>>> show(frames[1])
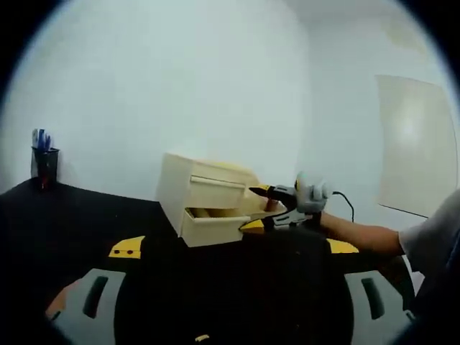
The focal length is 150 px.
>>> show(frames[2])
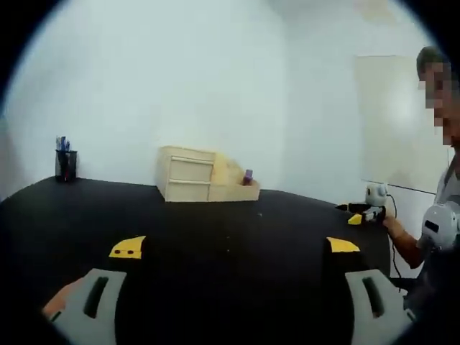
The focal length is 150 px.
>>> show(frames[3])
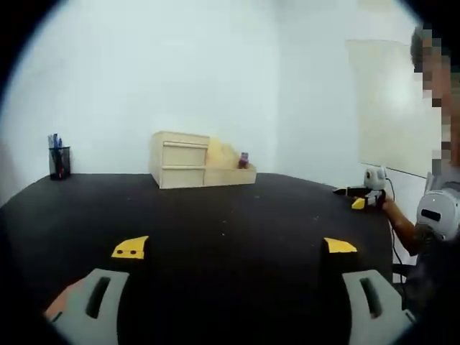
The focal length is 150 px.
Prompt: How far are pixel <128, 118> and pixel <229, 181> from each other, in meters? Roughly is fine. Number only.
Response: 0.43

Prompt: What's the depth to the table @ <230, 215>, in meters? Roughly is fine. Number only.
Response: 0.26

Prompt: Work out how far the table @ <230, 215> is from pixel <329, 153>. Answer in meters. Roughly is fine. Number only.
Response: 0.70

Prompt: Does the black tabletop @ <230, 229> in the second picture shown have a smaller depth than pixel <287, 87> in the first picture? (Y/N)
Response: Y

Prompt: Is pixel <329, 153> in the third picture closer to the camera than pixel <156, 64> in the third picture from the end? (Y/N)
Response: N

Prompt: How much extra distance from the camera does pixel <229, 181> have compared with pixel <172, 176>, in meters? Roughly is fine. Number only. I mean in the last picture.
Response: 0.12

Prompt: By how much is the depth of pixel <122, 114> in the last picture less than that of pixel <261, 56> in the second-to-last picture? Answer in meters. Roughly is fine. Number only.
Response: 0.35

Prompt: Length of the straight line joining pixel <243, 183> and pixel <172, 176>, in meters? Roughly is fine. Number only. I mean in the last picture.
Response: 0.25

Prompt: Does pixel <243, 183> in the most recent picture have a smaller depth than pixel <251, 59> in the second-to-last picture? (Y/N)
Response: Y

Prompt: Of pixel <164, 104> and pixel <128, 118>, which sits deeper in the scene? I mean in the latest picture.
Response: pixel <164, 104>

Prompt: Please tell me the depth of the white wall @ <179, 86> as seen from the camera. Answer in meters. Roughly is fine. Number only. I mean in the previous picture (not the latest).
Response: 0.53

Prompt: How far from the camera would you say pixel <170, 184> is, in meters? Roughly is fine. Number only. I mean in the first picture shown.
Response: 0.33

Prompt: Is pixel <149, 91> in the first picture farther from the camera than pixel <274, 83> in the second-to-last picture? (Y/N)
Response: N

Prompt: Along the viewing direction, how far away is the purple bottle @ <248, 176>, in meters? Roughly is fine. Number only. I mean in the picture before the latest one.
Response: 0.57

